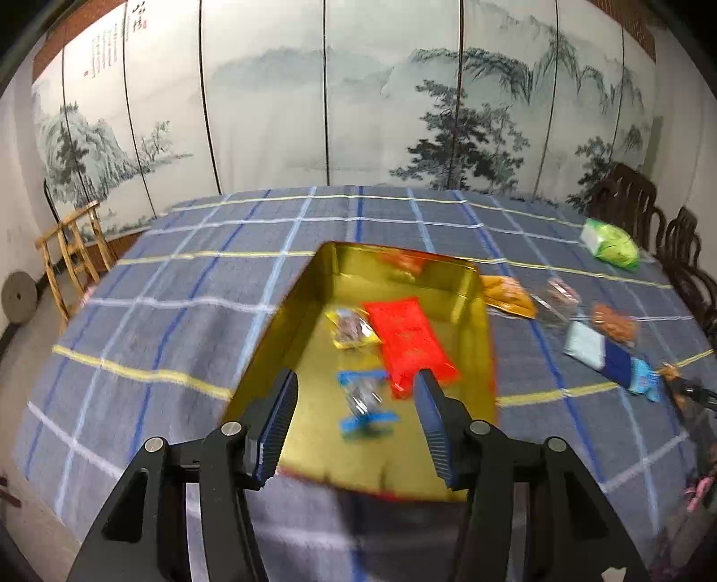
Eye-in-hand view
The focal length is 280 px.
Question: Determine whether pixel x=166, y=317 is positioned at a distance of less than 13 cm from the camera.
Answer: No

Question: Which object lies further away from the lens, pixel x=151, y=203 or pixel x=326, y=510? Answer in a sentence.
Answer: Pixel x=151, y=203 is the farther one.

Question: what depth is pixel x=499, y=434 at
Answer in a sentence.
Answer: I'd say 6.8 cm.

